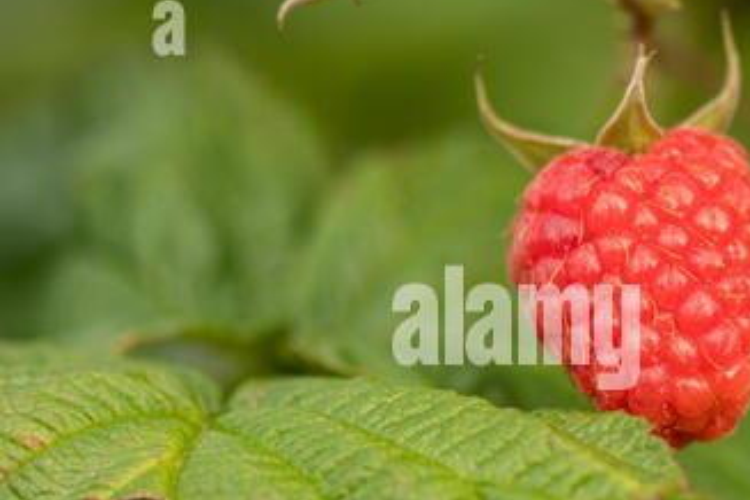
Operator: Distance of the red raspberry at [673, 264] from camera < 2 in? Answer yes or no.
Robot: No
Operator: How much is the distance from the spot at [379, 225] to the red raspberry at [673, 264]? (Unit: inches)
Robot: 1.9 in
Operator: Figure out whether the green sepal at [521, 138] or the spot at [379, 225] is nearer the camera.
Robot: The green sepal at [521, 138]
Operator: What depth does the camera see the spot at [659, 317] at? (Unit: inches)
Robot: 4.3 in
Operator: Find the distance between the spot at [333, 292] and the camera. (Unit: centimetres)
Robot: 14.5 cm
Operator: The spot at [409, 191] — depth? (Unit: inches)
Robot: 6.1 in
